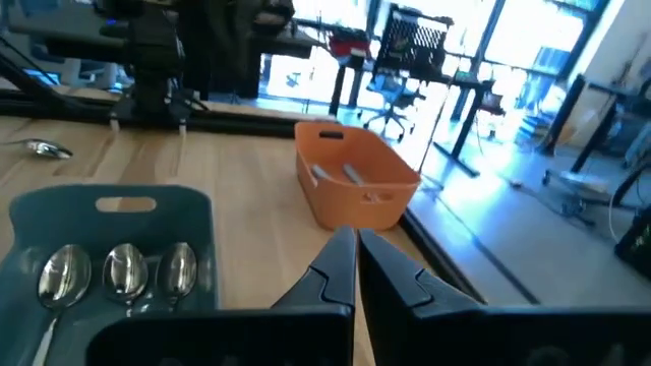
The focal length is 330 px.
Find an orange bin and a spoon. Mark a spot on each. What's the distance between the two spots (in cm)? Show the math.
Orange bin: pixel (367, 204), depth ≈ 41.1 cm
Spoon: pixel (125, 275), depth ≈ 28.2 cm
Gap across the image ≈ 22.9 cm
Depth gap = 41.1 - 28.2 = 12.9 cm
Total distance = √(gap across the image² + depth gap²) = √(22.9² + 12.9²) = 26.3 cm
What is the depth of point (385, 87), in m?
3.426
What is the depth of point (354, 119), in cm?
356.3
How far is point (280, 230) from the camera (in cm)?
41.3
